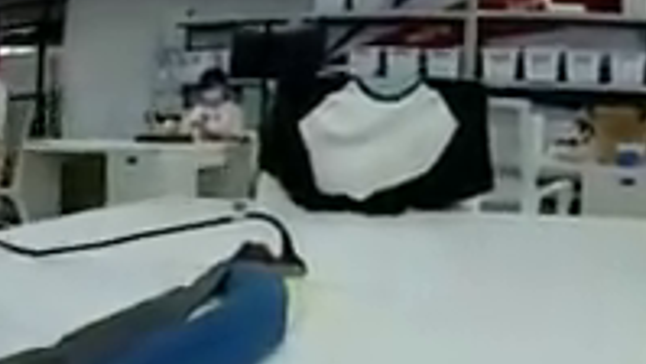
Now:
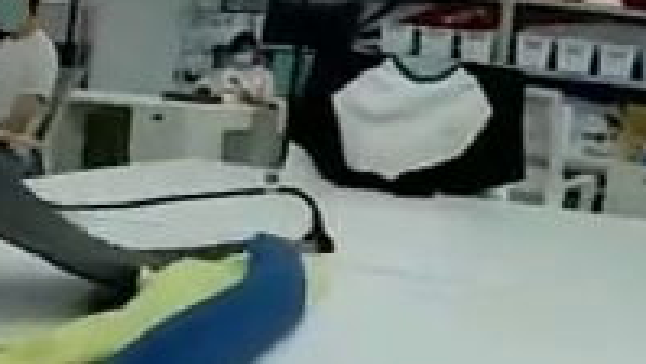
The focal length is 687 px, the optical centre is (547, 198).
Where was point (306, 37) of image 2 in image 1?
[272, 68]
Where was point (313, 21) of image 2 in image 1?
[278, 51]
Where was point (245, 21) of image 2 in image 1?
[211, 57]
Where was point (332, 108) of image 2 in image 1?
[300, 135]
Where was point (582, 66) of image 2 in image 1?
[550, 73]
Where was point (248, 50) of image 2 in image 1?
[216, 86]
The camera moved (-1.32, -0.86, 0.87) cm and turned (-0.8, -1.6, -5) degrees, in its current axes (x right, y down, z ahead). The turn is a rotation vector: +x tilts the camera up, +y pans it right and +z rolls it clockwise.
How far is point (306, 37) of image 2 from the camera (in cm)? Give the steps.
Match in image 1: (272, 68)
Lens distortion: too large to triangulate
Depth ≈ 387.3 cm
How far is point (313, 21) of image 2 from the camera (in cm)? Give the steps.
Match in image 1: (278, 51)
Lens distortion: too large to triangulate
Depth ≈ 388.2 cm
